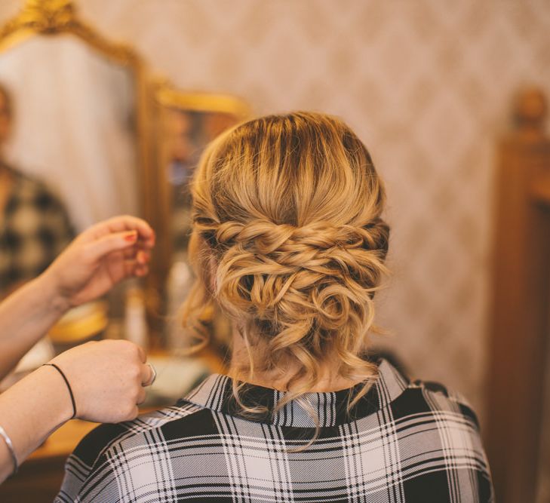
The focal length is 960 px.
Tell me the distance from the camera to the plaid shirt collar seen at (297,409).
Approx. 0.897 meters.
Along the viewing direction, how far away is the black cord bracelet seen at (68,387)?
Approx. 0.869 meters.
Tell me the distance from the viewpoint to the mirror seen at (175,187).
Approx. 1.589 meters.
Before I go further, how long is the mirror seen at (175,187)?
Approx. 0.421 meters.
